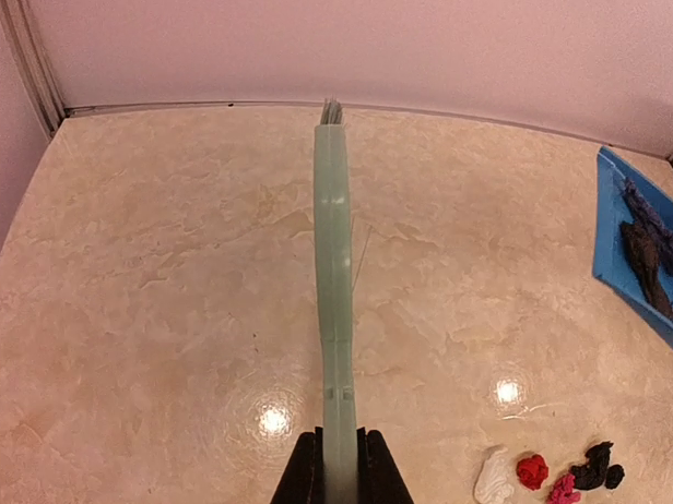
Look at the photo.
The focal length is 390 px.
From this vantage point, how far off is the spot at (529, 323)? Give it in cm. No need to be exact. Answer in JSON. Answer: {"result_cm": 35}
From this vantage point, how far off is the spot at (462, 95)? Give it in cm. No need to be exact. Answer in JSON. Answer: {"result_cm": 52}
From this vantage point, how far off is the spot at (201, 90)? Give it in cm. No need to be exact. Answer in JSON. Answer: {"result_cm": 48}
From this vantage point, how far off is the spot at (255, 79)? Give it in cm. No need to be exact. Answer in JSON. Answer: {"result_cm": 47}
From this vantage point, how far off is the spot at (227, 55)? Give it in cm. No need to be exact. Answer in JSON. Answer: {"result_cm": 44}
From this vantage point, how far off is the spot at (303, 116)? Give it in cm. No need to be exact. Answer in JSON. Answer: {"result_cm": 47}
